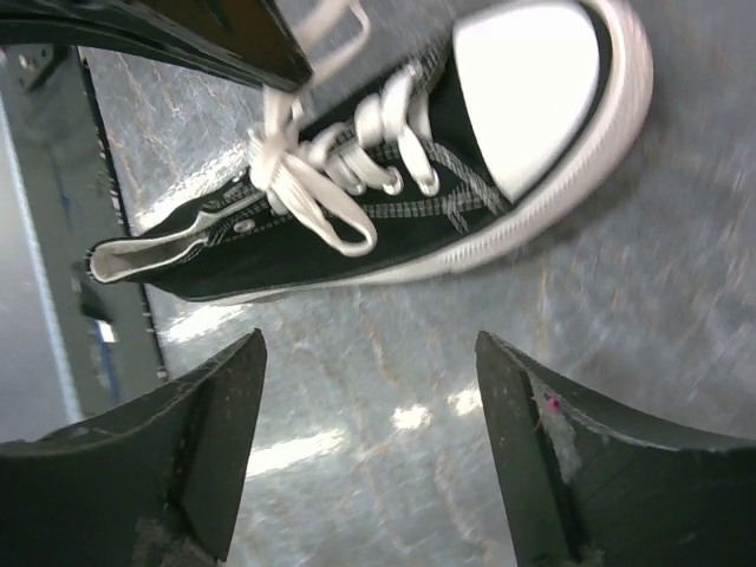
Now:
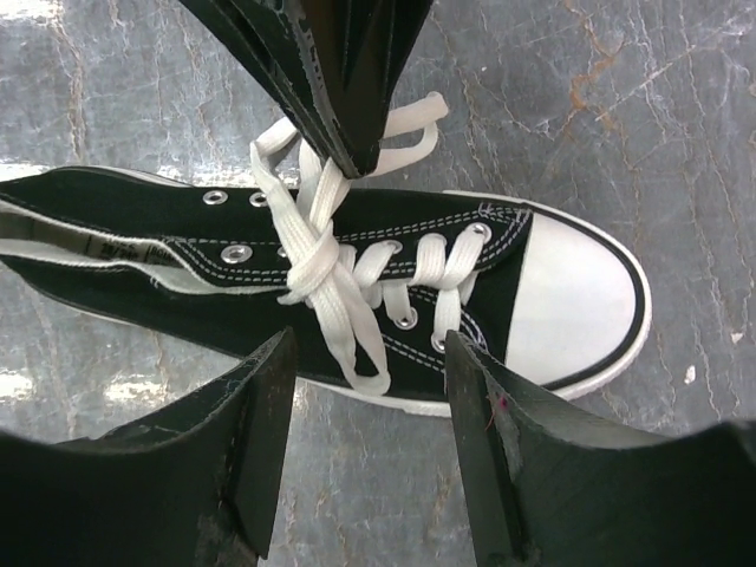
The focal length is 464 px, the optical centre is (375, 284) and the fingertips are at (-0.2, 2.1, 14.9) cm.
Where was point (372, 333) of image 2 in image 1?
[337, 196]
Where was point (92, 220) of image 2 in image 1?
[175, 228]
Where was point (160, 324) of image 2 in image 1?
[247, 285]
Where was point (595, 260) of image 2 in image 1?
[529, 15]
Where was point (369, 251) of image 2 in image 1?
[316, 137]
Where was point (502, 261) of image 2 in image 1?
[440, 81]
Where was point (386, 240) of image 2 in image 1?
[332, 123]
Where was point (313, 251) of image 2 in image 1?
[264, 153]
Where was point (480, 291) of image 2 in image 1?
[436, 118]
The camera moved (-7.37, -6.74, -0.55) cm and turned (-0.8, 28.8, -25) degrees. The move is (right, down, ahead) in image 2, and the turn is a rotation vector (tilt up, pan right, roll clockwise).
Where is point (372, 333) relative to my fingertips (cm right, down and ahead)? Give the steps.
Same point in image 1: (337, 196)
Lens distortion: small
With the camera's turn undone = (337, 196) rotated by (0.8, -28.8, 25) degrees = (131, 109)
Shift in x = 131 - 372 = -241 px
Pixels from centre = 131 - 375 = -244 px
Depth = (focal length · move right - pixels from centre · move ahead) / shift = (464 · (-7.37) - (-244) · (-0.55)) / (-241) = (-3419.68 - 134.2) / (-241) = -3553.88 / (-241) = 14.7 cm
Right of the camera = (x - centre x) · depth / focal length = (372 - 375) · 14.7 / 464 = -0.1 cm
Down from the camera = (y - centre y) · depth / focal length = (333 - 284) · 14.7 / 464 = 1.6 cm
From the fingertips = (right, down, depth) - fingertips = (-0.1, 1.6, 14.7) - (-0.2, 2.1, 14.9) = (0.1, -0.5, -0.2) cm
Would the fingertips close on that exact spot? yes
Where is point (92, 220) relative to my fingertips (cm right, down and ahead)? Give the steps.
Same point in image 1: (175, 228)
Lens distortion: small
With the camera's turn undone = (175, 228) rotated by (0.8, -28.8, 25) degrees = (-134, 13)
Shift in x = -134 - 92 = -226 px
Pixels from centre = -134 - 375 = -509 px
Depth = (focal length · move right - pixels from centre · move ahead) / shift = (464 · (-7.37) - (-509) · (-0.55)) / (-226) = (-3419.68 - 279.95) / (-226) = -3699.63 / (-226) = 16.4 cm
Right of the camera = (x - centre x) · depth / focal length = (92 - 375) · 16.4 / 464 = -10.0 cm
Down from the camera = (y - centre y) · depth / focal length = (220 - 284) · 16.4 / 464 = -2.3 cm
From the fingertips = (right, down, depth) - fingertips = (-10.0, -2.3, 16.4) - (-0.2, 2.1, 14.9) = (-9.8, -4.4, 1.5) cm
Would the fingertips close on that exact spot? no
